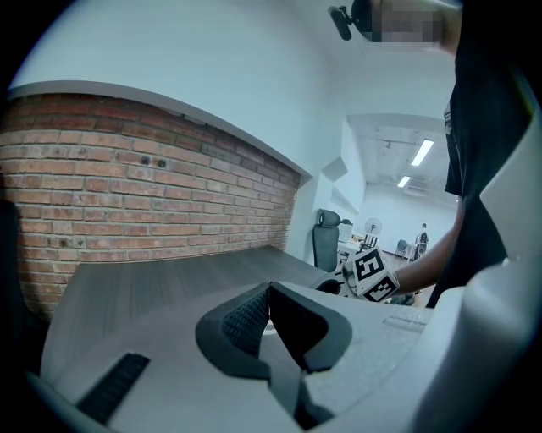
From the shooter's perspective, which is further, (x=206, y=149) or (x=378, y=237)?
(x=378, y=237)

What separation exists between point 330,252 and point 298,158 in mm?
870

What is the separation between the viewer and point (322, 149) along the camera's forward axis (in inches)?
39.08

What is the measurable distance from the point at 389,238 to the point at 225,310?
5343 mm

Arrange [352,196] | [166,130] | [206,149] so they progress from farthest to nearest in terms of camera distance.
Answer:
[352,196]
[206,149]
[166,130]

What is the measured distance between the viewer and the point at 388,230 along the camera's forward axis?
3479 millimetres

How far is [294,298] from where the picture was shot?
7.8cm

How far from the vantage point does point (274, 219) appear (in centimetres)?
101.6

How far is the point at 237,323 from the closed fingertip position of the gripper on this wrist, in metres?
0.06

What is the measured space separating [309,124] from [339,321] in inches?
45.63

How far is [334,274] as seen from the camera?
0.855 ft

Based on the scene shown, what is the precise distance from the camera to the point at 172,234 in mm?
499

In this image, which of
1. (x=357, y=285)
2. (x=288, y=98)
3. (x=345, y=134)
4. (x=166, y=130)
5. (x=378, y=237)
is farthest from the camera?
(x=378, y=237)

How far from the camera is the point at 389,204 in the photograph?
349.2 centimetres

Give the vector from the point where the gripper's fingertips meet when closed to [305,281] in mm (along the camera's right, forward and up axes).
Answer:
(164, 488, -279)

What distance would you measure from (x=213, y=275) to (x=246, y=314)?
1.712ft

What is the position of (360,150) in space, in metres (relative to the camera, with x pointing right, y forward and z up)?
(2.218, 2.612, 1.634)

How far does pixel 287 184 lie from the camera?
103.8 centimetres

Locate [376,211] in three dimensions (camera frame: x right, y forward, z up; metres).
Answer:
(3.722, 3.792, 0.184)

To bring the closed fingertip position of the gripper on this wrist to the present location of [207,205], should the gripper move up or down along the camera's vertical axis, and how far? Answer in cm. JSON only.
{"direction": "up", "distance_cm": 10.9}

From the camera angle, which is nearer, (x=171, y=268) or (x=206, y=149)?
(x=171, y=268)

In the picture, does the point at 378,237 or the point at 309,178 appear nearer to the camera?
the point at 309,178

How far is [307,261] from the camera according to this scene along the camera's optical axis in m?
1.15

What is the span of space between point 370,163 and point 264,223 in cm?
405.6

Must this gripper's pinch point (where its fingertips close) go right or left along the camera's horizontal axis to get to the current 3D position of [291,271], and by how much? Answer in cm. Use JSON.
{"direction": "right", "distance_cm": 10.5}

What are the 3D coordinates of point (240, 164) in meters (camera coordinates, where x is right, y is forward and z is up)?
(-0.173, 0.686, 0.295)

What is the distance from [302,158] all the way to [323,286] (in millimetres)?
867
